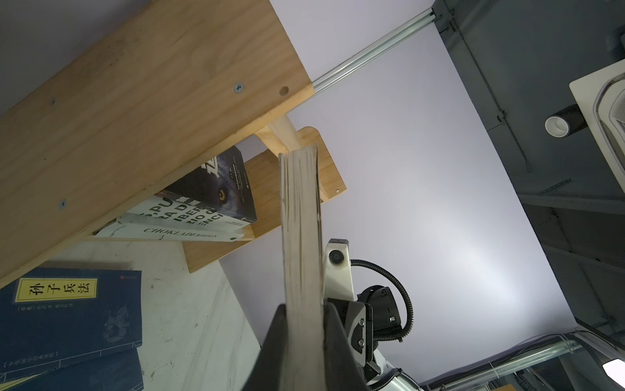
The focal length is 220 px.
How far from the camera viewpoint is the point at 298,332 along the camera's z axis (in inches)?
2.81

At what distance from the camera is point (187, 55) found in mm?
219

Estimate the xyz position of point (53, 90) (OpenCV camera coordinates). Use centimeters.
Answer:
(-30.6, -11.5, 26.5)

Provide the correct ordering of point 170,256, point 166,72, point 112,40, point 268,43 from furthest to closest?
1. point 170,256
2. point 112,40
3. point 166,72
4. point 268,43

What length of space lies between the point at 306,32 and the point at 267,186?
0.354 metres

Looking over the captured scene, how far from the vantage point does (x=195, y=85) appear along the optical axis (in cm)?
21.1

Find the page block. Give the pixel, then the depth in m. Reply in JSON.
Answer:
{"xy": [300, 237], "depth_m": 0.076}

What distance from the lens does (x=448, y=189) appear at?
70.1 centimetres

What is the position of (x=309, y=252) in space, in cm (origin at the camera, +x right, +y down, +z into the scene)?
(0.1, 1.9, 7.4)

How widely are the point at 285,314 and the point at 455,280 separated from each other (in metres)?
0.840

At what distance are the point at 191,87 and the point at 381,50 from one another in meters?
0.666

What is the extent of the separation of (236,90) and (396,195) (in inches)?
25.42

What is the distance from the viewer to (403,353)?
2.478ft

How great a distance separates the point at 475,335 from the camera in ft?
2.354

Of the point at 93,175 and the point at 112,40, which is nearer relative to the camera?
the point at 93,175

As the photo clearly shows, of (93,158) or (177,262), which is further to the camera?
(177,262)

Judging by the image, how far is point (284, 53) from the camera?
0.192 metres

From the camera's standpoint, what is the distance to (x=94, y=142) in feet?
0.762
